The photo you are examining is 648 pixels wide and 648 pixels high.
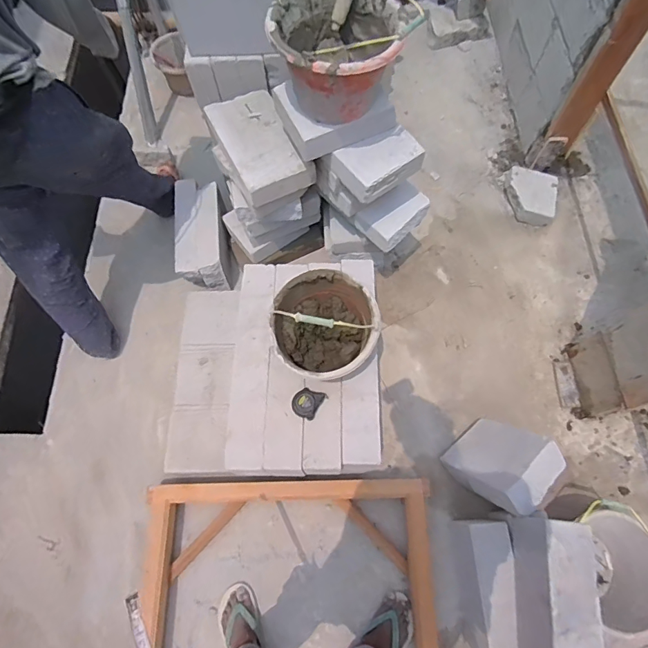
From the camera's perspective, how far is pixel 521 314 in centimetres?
152.5

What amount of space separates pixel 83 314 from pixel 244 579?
89.9 centimetres

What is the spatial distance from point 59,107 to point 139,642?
1.003 meters

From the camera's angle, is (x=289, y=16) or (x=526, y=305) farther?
(x=526, y=305)

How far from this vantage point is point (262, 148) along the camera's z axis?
1.174 metres

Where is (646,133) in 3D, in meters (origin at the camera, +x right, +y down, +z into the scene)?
(1.237, -0.730, 1.686)

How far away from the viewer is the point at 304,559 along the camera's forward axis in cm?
127.7

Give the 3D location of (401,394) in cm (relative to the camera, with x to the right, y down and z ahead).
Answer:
(24.9, 22.9, 142.1)

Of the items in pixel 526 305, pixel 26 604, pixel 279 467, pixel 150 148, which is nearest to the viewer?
pixel 279 467

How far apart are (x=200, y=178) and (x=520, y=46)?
53.95 inches

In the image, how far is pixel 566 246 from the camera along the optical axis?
156.8 centimetres

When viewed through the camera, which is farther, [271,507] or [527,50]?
[527,50]

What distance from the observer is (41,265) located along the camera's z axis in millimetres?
1177

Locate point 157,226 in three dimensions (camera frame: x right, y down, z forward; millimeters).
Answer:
(-594, -347, 1572)

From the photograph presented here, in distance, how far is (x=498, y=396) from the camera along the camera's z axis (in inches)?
57.02

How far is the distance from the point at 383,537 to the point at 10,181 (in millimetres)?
1294

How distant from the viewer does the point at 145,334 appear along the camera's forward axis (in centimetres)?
149.5

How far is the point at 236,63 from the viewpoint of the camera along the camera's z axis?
3.990 ft

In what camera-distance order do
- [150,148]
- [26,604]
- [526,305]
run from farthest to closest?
[150,148] → [526,305] → [26,604]

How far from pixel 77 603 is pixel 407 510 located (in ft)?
3.167

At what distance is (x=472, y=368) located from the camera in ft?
4.813

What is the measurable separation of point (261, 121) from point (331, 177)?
0.254 metres

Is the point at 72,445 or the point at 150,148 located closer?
the point at 72,445
